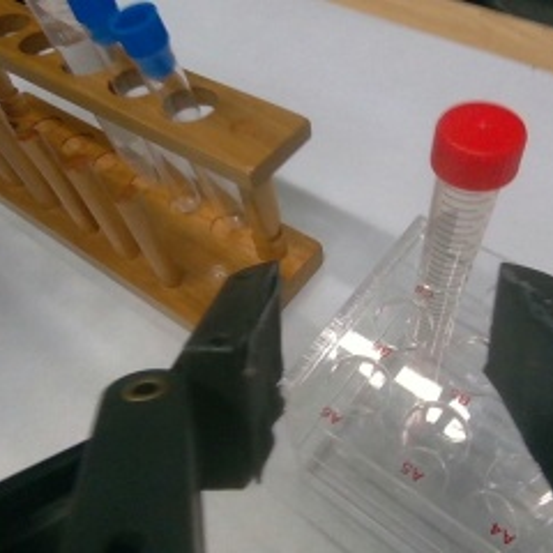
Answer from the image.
Viewed in portrait after a clockwise quarter-turn, does the wooden rack at pixel <42, 139> lie toward the top or bottom?

top

Say someone nudges the red cap at pixel <480, 134> straight toward the middle of the picture. Would it slide left or right?

left

